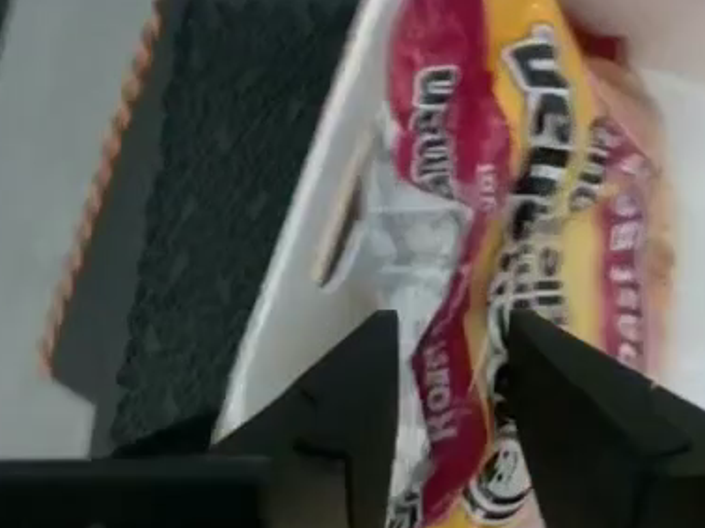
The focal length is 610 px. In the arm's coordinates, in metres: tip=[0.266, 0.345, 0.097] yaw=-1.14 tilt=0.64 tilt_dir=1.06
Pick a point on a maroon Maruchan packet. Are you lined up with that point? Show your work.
Maroon Maruchan packet: pixel (539, 209)
Going straight down, the gripper lands at: (452, 338)
Error right in the image ≈ 0.018 m
Error up in the image ≈ 0.022 m
Image right, in the arm's axes = (cos(yaw), sin(yaw)) = (cos(-1.14), sin(-1.14)) = (0.418, -0.909)
Image up, in the arm's axes = (-sin(yaw), cos(yaw)) = (0.909, 0.418)
Move = error right * image right + error up * image up = 0.018 * (0.418, -0.909) + 0.022 * (0.909, 0.418) = (0.028, -0.007) m
Target = tip + move = (0.266, 0.345) + (0.028, -0.007) = (0.294, 0.338) m
Distance to move = sqrt(0.028^2 + (-0.007)^2) = 0.029 m
Lined up (within 0.02 m)? 0.029 >= 0.02, so no
